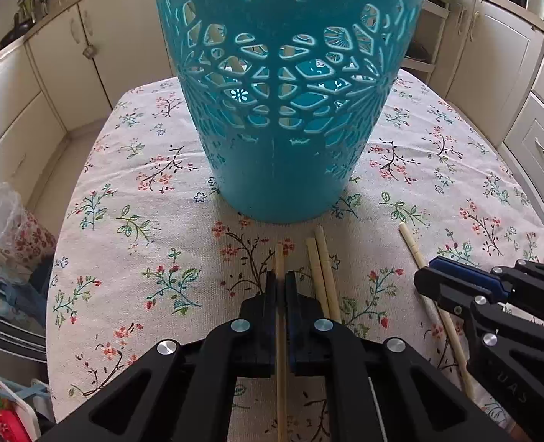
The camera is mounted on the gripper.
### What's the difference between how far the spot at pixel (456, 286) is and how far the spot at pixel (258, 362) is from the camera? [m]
roughly 0.028 metres

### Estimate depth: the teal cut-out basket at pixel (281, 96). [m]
roughly 0.072 metres

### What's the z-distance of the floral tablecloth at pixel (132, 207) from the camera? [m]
roughly 0.160 metres

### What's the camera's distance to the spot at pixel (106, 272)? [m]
roughly 0.131 metres

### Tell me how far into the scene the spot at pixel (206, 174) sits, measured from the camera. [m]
roughly 0.179 metres

